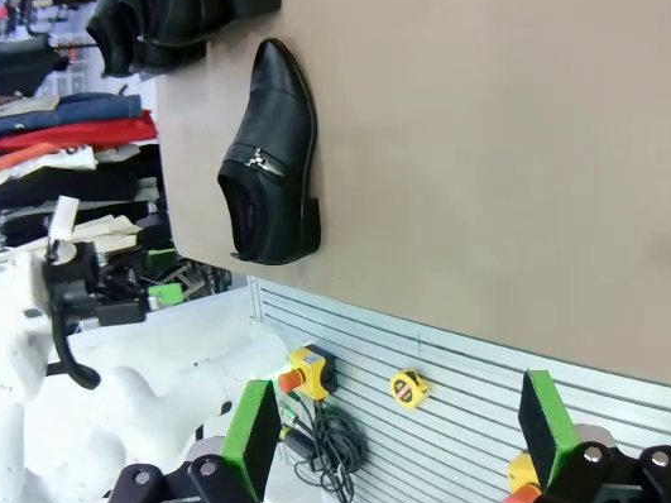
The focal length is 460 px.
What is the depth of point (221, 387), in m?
0.837
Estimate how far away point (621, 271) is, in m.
0.309
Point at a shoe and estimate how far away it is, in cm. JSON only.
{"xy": [272, 164], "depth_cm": 48.8}
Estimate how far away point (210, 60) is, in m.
0.676
